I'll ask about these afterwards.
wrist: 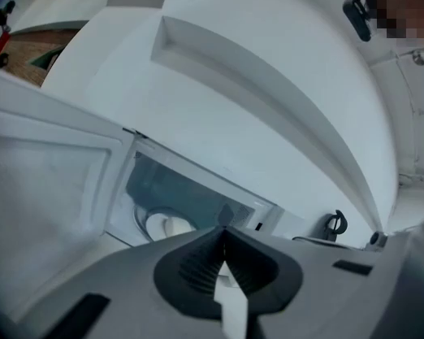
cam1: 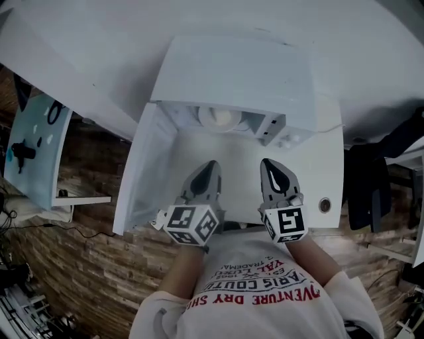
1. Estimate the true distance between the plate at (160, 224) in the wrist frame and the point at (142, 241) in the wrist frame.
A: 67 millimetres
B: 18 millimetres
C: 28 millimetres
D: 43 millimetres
A
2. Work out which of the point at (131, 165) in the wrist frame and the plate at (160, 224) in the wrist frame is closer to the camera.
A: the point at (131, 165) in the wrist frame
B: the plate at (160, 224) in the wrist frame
A
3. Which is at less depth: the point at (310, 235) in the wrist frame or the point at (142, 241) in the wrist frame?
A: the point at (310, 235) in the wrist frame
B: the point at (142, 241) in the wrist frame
B
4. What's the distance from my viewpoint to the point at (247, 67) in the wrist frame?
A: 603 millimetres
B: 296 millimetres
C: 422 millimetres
C
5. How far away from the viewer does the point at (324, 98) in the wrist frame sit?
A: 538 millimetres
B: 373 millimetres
B
